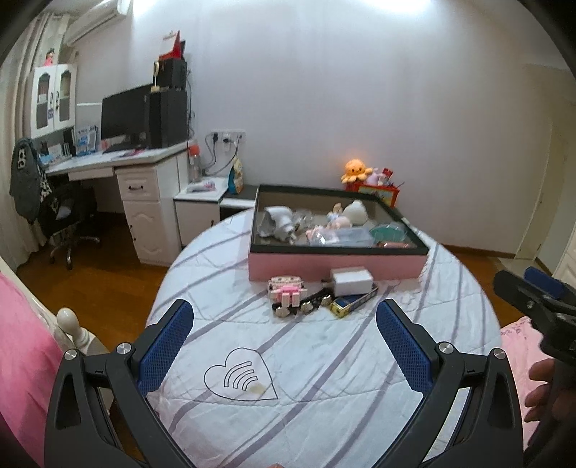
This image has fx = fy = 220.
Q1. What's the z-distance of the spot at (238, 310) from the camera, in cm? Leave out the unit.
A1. 24.8

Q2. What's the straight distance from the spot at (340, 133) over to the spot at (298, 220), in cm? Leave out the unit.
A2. 119.6

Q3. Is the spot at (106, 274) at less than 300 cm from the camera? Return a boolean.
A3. true

